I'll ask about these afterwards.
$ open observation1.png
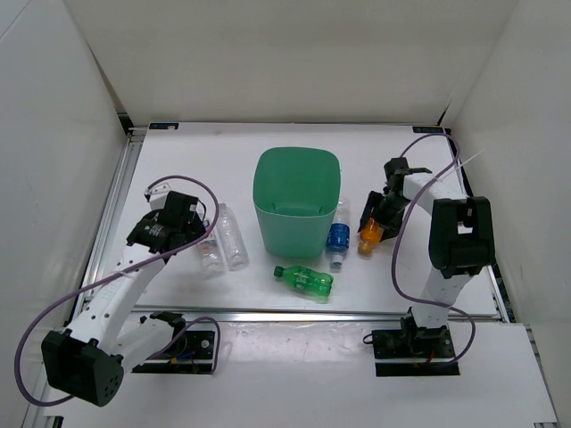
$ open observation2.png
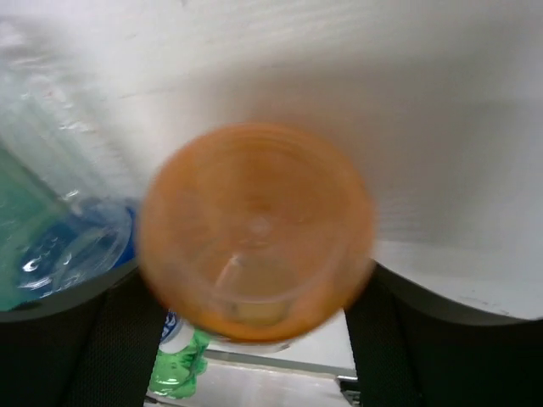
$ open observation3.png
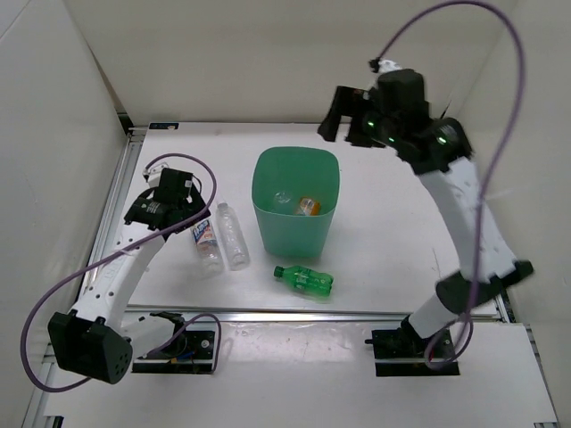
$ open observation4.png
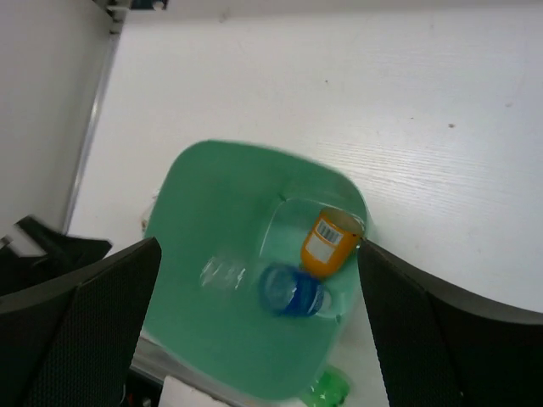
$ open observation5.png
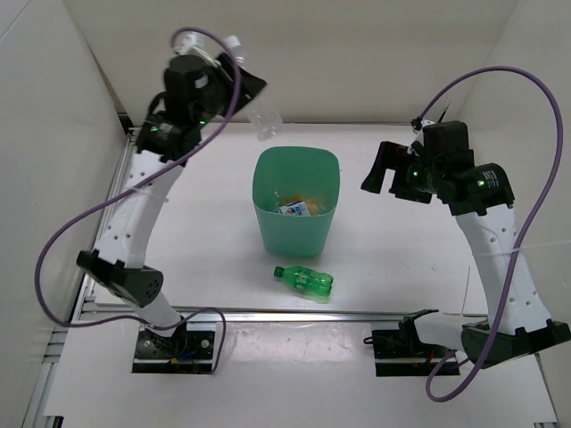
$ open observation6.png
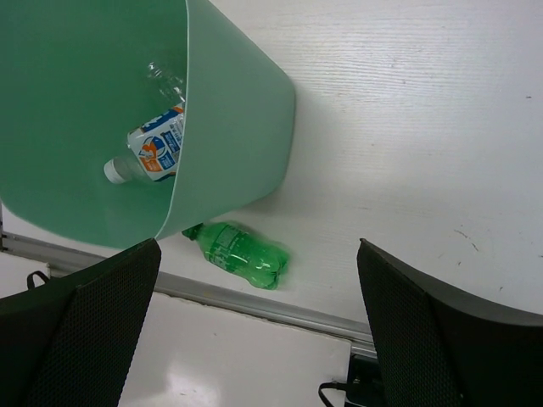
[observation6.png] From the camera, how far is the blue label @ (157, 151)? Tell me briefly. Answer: From the lens, the blue label @ (157, 151) is about 35.2cm away.
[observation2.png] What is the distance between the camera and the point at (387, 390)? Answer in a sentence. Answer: The camera sees the point at (387, 390) at a depth of 8.7cm.
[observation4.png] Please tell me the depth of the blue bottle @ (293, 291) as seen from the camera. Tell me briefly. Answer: From the lens, the blue bottle @ (293, 291) is about 42.7cm away.
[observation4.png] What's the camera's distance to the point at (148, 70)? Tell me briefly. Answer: The point at (148, 70) sits 70.6cm from the camera.
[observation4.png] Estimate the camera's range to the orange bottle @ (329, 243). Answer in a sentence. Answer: The orange bottle @ (329, 243) has a depth from the camera of 45.8cm.
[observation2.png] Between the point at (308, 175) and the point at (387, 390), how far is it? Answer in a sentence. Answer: distance from the point at (387, 390) to the point at (308, 175) is roughly 7.1cm
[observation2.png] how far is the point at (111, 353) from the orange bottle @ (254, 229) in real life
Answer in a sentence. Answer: Measured in 3D, the distance from the orange bottle @ (254, 229) to the point at (111, 353) is 6.2cm.
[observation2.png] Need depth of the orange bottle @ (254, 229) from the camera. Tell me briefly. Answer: The orange bottle @ (254, 229) is at a depth of 12.8cm.
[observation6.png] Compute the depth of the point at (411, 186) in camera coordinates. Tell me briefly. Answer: The point at (411, 186) appears at a camera distance of 40.4cm.
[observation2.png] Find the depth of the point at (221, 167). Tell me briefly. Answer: The depth of the point at (221, 167) is 11.8cm.
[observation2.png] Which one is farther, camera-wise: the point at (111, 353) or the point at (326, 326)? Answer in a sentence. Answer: Of the point at (111, 353) and the point at (326, 326), the one farther from the camera is the point at (326, 326).
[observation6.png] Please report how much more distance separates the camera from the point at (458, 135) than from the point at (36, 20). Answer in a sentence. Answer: Subtracting the depth of the point at (36, 20) from that of the point at (458, 135) gives 8.5cm.
